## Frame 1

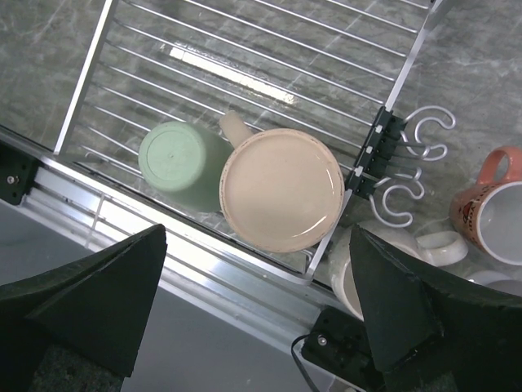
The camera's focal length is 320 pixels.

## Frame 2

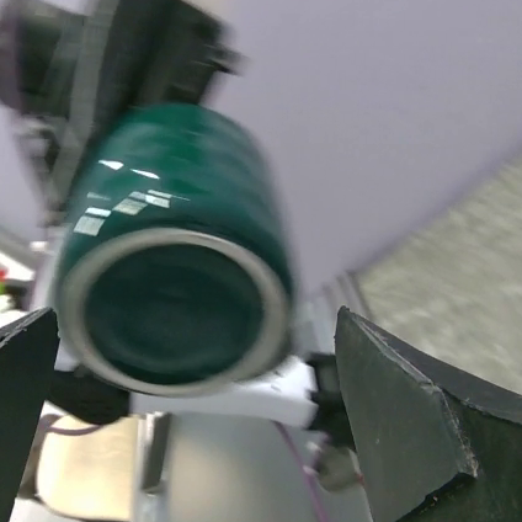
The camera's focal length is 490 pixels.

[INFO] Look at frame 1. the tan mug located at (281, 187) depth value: 19 cm
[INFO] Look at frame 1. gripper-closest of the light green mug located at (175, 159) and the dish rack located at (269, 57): The light green mug
